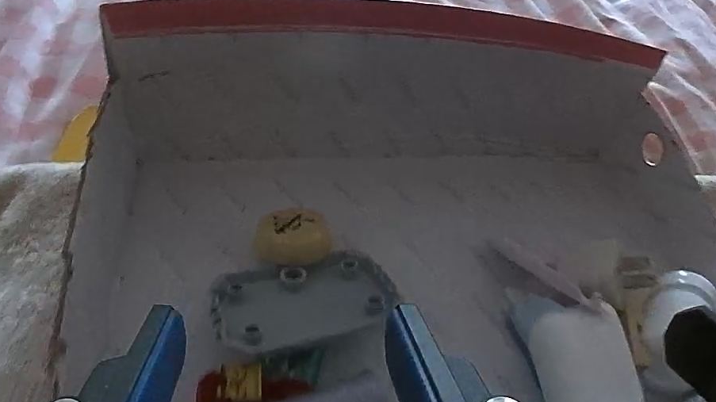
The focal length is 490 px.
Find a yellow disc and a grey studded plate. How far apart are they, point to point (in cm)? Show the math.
Yellow disc: pixel (291, 233), depth ≈ 19.3 cm
Grey studded plate: pixel (299, 304), depth ≈ 17.5 cm
Offset across the image ≈ 2.5 cm
Depth offset = 19.3 - 17.5 = 1.8 cm
Straight-line distance = √(offset across the image² + depth offset²) = √(2.5² + 1.8²) = 3.1 cm
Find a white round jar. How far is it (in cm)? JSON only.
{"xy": [679, 300], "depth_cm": 15.9}
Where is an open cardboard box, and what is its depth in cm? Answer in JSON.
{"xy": [366, 102], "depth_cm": 22.2}
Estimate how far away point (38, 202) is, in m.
0.219
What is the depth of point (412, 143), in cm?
24.6
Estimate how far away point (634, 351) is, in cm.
15.7
